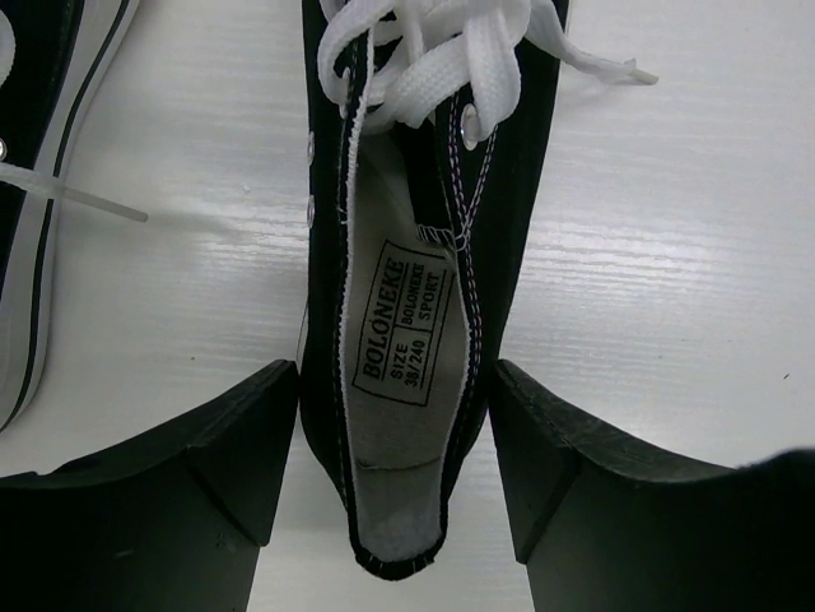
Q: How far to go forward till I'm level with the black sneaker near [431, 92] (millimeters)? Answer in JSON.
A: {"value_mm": 16}
